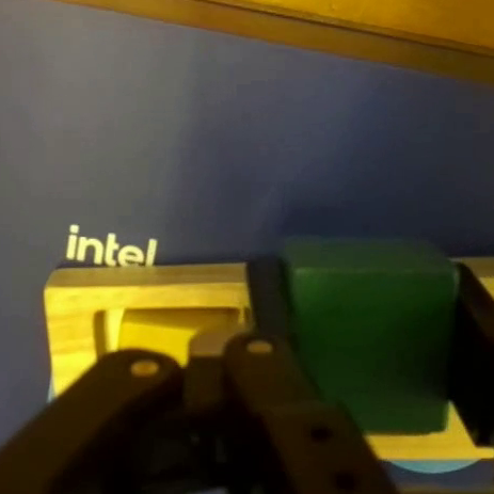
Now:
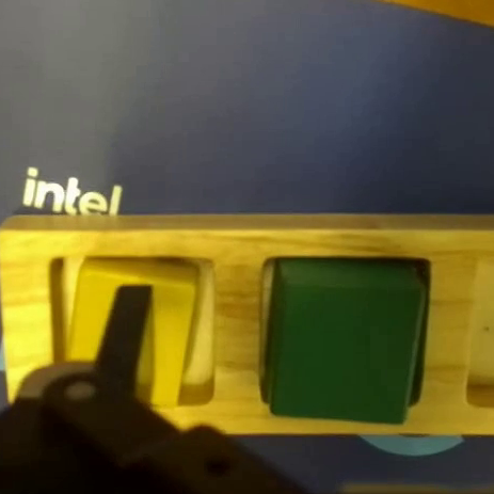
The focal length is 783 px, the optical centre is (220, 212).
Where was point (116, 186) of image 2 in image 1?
[151, 239]
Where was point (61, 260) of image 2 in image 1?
[103, 313]
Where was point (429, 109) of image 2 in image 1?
[442, 162]
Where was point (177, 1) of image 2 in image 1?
[203, 72]
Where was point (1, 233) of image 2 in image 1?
[48, 289]
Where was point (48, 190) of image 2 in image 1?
[89, 244]
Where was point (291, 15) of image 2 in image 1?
[310, 81]
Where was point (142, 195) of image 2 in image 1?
[175, 247]
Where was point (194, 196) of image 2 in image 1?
[224, 247]
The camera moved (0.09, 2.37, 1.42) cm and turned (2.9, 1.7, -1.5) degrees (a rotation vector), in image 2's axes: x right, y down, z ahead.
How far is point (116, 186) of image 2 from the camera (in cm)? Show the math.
In image 1: (151, 239)
Lens distortion: small
With the camera's turn undone = (151, 239) rotated by (-2.9, -1.7, 1.5) degrees = (126, 277)
Disparity in y = 277 - 186 = 91 px
Pixels from centre = 277 - 212 = 65 px
Depth = (focal length * move down - pixels from centre * move ahead) / disparity = (783 * 2.37 - 65 * 1.42) / 91 = (1855.71 - 92.3) / 91 = 1763.41 / 91 = 19.4 cm
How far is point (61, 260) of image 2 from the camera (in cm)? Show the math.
In image 1: (103, 313)
Lens distortion: small
With the camera's turn undone = (103, 313) rotated by (-2.9, -1.7, 1.5) degrees = (75, 351)
Disparity in y = 351 - 260 = 91 px
Pixels from centre = 351 - 212 = 139 px
Depth = (focal length * move down - pixels from centre * move ahead) / disparity = (783 * 2.37 - 139 * 1.42) / 91 = (1855.71 - 197.38) / 91 = 1658.33 / 91 = 18.2 cm
